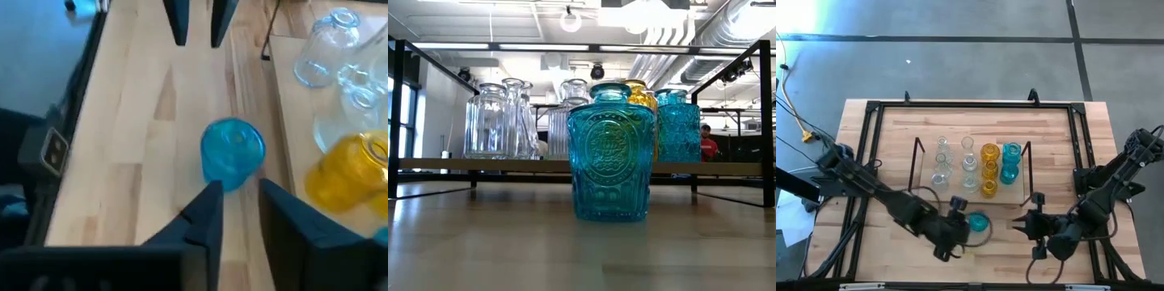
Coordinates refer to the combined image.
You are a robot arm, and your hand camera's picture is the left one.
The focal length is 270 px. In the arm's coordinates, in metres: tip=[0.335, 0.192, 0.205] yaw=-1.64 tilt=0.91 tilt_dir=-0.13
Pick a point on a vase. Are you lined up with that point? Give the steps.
Vase: pixel (232, 154)
Where the gripper would land if lowered straight down: (210, 263)
Gap right in the image ≈ 0.016 m
Gap up in the image ≈ 0.094 m
Image right, in the arm's axes = (cos(yaw), sin(yaw)) = (cos(-1.64), sin(-1.64)) = (-0.069, -0.998)
Image up, in the arm's axes = (-sin(yaw), cos(yaw)) = (0.998, -0.069)
Move = gap right × image right + gap up × image up = 0.016 × (-0.069, -0.998) + 0.094 × (0.998, -0.069) = (0.093, -0.022) m
Target = tip + move = (0.335, 0.192) + (0.093, -0.022) = (0.428, 0.170) m
Distance to move = √(0.093² + (-0.022)²) = 0.096 m
Lined up (within 0.02 m)? 0.096 ≥ 0.02, so no
